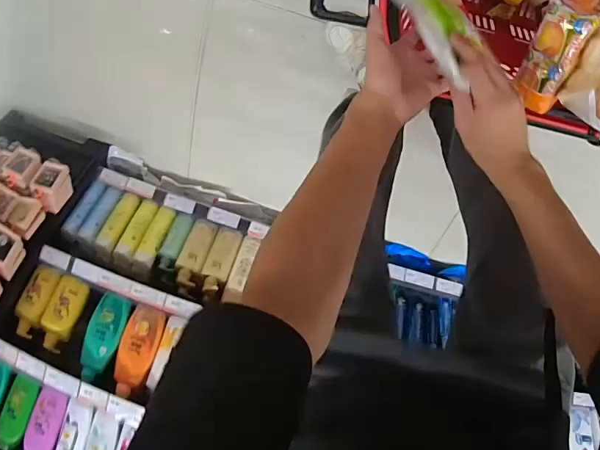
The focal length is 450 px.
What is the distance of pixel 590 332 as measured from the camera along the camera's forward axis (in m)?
0.355

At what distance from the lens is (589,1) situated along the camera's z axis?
44.3 cm

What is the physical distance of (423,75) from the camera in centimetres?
49.3

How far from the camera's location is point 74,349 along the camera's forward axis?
1.023 meters

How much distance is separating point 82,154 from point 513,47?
3.884 ft

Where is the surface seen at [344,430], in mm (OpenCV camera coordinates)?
(40, 228, 464)

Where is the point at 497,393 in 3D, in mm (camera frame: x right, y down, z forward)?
(216, 198, 456)

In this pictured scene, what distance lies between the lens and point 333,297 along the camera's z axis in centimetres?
38.3

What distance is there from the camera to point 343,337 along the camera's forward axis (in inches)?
20.37

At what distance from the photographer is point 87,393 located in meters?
0.847

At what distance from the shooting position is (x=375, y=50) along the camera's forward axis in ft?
1.525

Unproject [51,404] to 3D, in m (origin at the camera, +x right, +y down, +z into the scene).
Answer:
(-0.562, 0.383, 0.823)

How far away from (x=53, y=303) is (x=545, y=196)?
1051 millimetres

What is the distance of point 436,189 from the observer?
144.9cm
